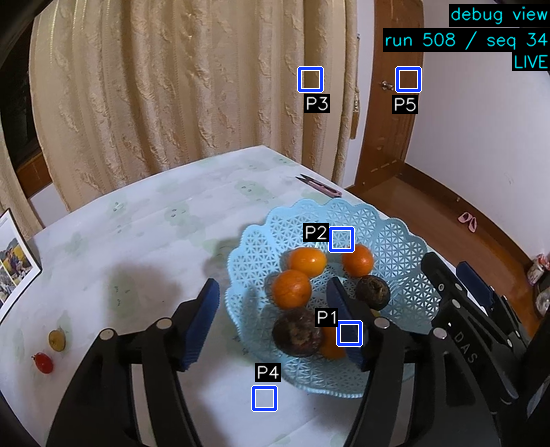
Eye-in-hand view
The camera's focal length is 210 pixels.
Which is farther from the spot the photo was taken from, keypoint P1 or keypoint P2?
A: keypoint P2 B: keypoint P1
A: keypoint P2
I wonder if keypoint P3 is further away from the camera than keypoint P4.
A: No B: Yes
B: Yes
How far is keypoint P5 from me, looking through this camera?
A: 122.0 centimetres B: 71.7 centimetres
A: 122.0 centimetres
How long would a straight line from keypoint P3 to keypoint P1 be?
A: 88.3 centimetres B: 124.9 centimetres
A: 88.3 centimetres
